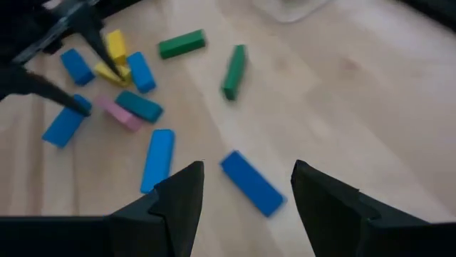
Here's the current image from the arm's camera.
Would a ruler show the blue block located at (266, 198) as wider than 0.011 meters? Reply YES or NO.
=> YES
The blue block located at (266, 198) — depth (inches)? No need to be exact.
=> 9
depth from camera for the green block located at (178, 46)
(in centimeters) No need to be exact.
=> 35
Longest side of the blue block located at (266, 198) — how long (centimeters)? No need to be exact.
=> 7
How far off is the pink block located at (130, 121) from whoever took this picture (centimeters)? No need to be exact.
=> 29
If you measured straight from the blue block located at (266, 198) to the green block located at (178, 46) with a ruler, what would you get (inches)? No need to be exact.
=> 10
